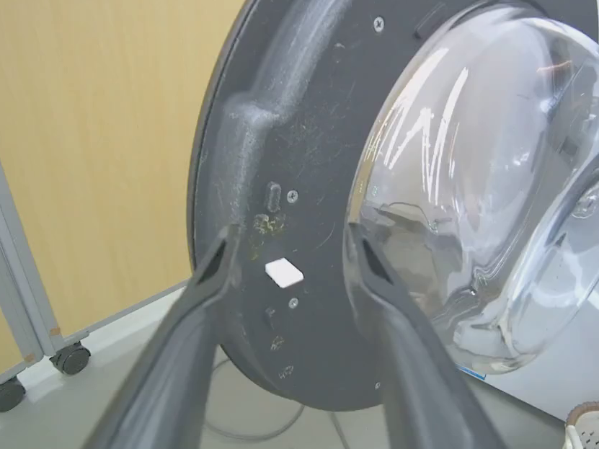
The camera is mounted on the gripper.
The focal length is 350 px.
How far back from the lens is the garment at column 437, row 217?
I can't tell, because I don't see any garment.
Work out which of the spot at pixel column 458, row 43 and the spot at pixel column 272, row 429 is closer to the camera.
The spot at pixel column 458, row 43
